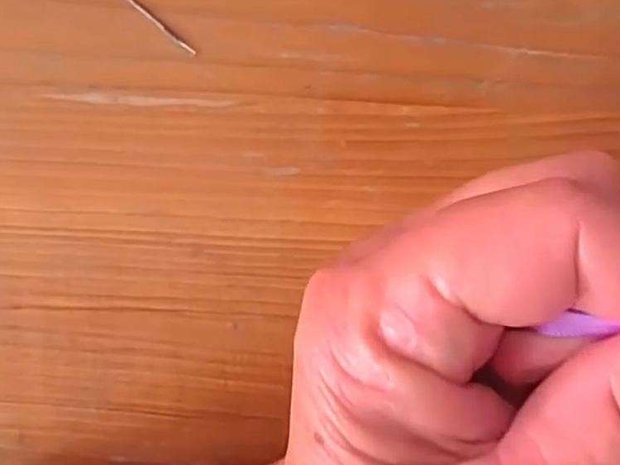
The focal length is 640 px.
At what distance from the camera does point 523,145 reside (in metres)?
0.196

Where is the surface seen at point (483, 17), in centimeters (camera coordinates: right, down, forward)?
(5.2, -6.5, 19.0)

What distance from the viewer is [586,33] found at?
18.9cm

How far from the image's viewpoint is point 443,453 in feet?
0.377

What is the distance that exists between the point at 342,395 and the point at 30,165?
143mm

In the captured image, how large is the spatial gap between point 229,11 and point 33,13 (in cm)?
6.7

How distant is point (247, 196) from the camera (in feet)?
0.669

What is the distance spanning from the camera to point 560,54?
0.191 metres

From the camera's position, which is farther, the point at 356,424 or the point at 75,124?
the point at 75,124

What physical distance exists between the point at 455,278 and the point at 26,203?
15.6cm

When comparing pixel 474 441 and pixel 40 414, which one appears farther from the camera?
pixel 40 414

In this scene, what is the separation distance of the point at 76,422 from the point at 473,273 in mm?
168

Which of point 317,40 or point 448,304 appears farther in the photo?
point 317,40

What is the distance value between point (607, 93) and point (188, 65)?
128mm

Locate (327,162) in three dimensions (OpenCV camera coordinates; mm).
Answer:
(5, -23, 201)

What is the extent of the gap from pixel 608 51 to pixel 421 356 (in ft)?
0.424

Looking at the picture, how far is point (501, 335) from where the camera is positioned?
12.6cm

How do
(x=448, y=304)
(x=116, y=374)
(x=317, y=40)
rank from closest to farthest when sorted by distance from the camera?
(x=448, y=304) < (x=317, y=40) < (x=116, y=374)

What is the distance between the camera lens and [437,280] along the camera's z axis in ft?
0.356

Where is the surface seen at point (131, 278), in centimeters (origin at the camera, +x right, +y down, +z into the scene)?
(-5.9, 1.4, 21.0)

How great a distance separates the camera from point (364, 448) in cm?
11.2

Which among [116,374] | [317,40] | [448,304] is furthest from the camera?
[116,374]

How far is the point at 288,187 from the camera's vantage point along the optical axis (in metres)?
0.203
